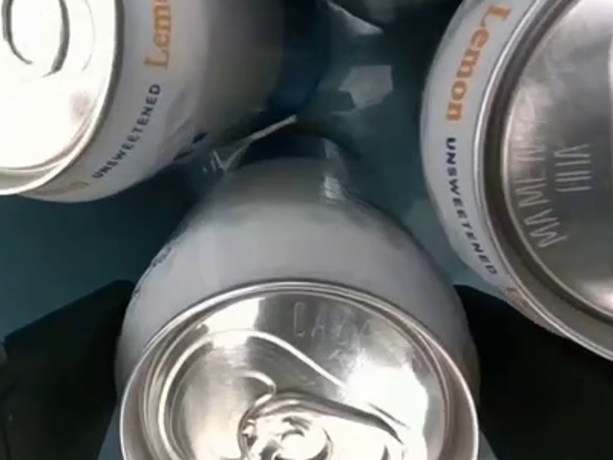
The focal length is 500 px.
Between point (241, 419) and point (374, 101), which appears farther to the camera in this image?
point (374, 101)

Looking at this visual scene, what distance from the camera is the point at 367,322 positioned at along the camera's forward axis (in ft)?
0.24

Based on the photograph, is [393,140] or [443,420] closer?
[443,420]

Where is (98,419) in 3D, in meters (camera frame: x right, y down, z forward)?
(-0.036, 0.033, 0.083)

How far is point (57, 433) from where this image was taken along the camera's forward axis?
0.224 feet

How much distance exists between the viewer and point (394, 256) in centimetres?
8.6

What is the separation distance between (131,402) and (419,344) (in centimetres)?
4.5

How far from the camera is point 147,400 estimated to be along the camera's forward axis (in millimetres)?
75

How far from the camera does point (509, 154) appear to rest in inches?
2.53

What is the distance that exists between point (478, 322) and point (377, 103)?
0.09 m

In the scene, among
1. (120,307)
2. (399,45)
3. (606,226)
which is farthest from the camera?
(399,45)

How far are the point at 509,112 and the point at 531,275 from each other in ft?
0.07

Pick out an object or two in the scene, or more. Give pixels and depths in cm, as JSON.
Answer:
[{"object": "silver-white soda can", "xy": [296, 388], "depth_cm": 7.3}]

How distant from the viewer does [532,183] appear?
66 mm

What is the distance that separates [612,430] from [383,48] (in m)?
0.12

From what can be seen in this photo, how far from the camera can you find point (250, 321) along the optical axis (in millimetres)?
72

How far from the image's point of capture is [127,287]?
98mm

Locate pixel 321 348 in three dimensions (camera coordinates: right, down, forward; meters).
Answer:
(0.002, 0.017, 0.073)
